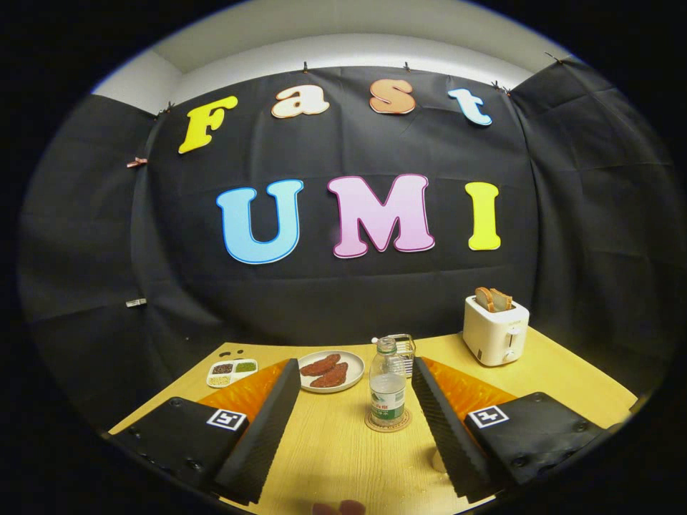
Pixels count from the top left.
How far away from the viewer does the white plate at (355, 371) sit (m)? Around 0.552 metres
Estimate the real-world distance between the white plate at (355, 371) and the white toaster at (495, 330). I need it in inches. Around 14.8 inches
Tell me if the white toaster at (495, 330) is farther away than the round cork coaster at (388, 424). Yep
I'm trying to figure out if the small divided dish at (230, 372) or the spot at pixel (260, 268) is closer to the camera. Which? The small divided dish at (230, 372)
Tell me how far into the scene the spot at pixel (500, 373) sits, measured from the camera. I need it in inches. Around 16.2 inches
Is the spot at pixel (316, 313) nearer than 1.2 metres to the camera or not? Yep
